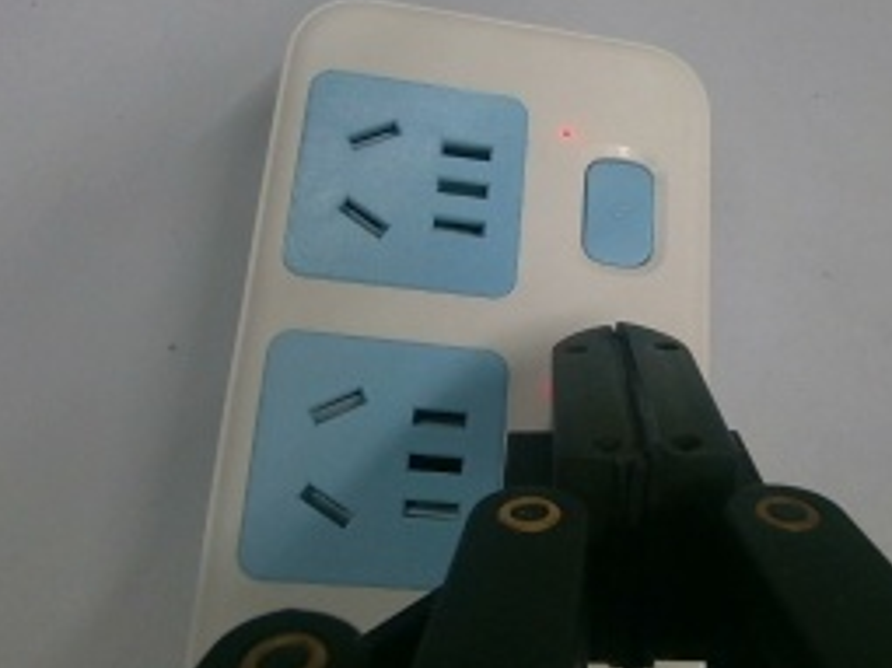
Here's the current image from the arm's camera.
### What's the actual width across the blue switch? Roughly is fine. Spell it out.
One centimetre

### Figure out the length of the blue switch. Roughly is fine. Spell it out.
Two centimetres

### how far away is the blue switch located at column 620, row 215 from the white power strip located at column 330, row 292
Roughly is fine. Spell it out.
Five centimetres

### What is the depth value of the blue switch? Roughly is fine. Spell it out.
Twelve centimetres

